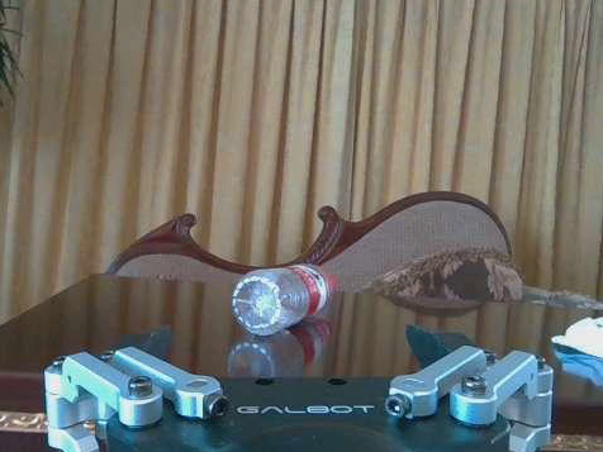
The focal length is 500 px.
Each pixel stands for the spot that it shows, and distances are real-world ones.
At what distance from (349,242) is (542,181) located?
4.519 ft

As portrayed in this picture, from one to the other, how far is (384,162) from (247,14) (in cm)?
103.1

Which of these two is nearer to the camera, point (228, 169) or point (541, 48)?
point (228, 169)

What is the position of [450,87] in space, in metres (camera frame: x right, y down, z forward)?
(0.789, -0.737, 2.706)

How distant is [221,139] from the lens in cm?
244.9

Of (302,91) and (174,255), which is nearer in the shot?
(174,255)

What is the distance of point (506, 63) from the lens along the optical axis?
9.076 ft

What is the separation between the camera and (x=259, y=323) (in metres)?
0.478

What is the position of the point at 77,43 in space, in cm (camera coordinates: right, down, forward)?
(-107.2, -87.6, 229.5)

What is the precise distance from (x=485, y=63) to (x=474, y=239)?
1182mm

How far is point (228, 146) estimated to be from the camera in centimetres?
245.3

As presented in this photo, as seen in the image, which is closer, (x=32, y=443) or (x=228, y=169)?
(x=32, y=443)

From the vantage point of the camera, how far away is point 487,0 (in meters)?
2.733

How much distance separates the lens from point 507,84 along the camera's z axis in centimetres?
277.1

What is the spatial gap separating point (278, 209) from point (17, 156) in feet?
4.187

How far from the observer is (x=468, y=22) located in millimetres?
2717

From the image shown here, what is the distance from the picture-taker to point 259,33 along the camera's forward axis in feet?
8.115

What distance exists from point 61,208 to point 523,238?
2.425 metres

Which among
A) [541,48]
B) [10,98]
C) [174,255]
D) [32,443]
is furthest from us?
[541,48]

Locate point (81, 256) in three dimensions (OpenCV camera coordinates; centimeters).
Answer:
(-107.4, 14.9, 235.9)

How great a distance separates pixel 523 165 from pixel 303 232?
129.8 cm

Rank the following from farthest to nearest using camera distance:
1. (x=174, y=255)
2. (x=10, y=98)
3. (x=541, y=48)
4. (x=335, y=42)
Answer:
(x=541, y=48), (x=335, y=42), (x=10, y=98), (x=174, y=255)

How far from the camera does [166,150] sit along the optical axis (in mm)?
2399
